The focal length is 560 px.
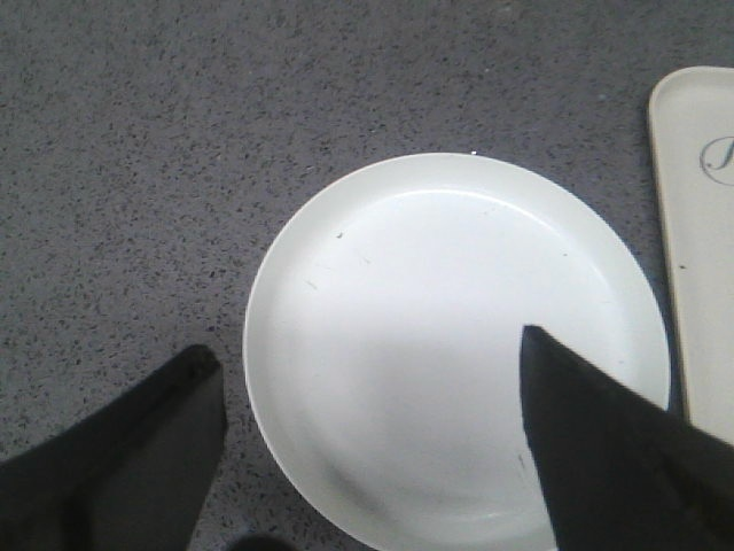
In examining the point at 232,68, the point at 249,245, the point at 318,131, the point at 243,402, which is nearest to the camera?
the point at 243,402

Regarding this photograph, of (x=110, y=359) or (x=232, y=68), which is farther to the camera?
(x=232, y=68)

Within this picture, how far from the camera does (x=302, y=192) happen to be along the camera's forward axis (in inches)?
11.96

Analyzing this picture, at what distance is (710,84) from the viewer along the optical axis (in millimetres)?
317

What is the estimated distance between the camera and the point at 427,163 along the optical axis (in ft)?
0.957

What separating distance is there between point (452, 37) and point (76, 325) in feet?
0.871

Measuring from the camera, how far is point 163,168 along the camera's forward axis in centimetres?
31.1

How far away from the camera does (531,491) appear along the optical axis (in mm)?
233

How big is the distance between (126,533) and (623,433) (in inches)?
2.81

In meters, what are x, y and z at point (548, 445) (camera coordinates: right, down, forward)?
(0.034, 0.037, 0.107)

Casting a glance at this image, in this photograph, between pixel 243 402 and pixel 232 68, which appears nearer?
pixel 243 402

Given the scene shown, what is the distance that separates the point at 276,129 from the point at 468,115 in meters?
0.110

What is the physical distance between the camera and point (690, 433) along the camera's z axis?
0.078m

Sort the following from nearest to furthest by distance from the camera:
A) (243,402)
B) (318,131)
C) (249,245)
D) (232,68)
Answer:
(243,402) → (249,245) → (318,131) → (232,68)

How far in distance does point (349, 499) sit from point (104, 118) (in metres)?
0.247

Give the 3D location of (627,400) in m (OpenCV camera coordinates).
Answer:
(0.040, 0.023, 0.087)

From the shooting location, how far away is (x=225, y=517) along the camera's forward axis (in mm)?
236

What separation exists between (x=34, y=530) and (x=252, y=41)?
1.086 ft

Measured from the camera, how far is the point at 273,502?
23.8cm

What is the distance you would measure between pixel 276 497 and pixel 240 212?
0.141m

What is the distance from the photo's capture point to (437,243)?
28.8 cm

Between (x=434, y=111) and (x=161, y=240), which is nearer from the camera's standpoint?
(x=161, y=240)

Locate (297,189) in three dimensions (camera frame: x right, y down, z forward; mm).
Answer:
(-38, -32, 305)
